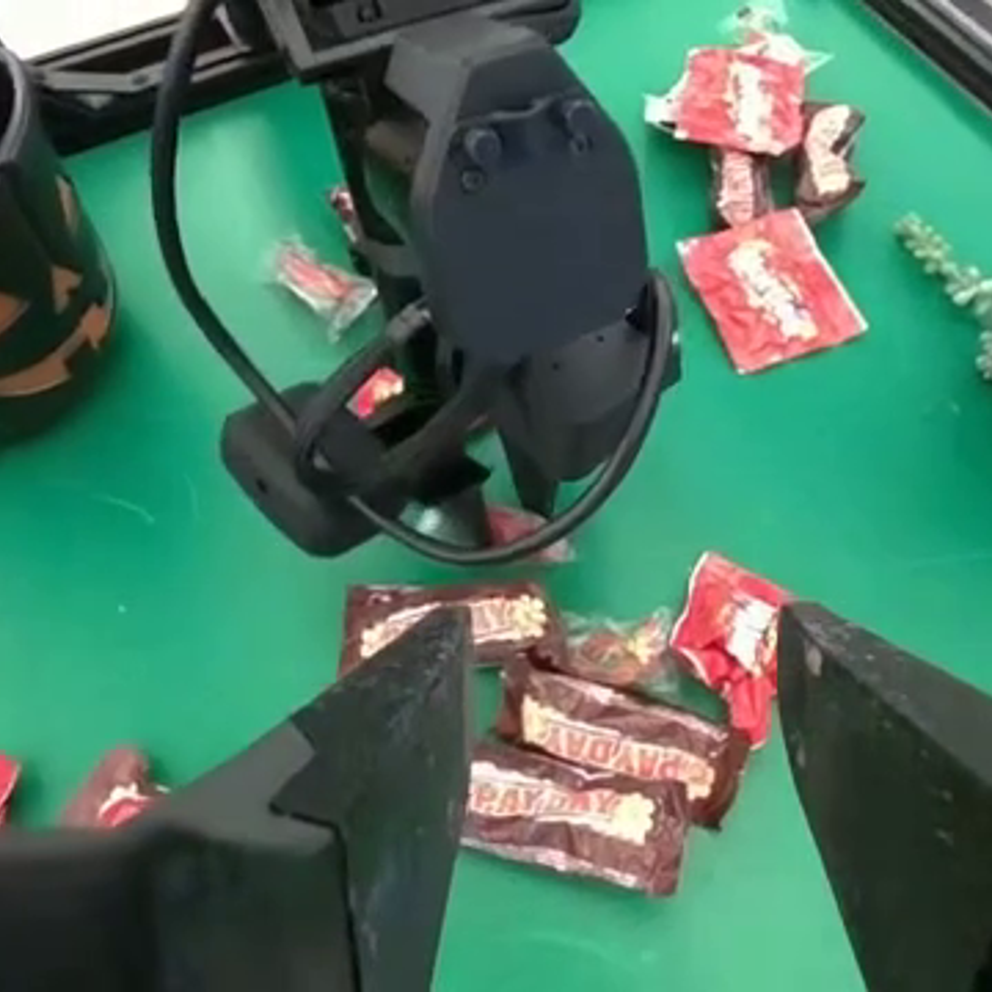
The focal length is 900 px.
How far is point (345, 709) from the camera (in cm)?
7.4
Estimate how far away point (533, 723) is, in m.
0.352
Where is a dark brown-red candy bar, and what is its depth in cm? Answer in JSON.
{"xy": [577, 822], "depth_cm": 32.5}
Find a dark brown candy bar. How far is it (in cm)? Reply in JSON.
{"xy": [516, 621], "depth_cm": 36.6}
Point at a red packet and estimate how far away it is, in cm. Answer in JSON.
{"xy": [761, 276], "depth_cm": 46.8}
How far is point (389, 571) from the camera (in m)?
0.400
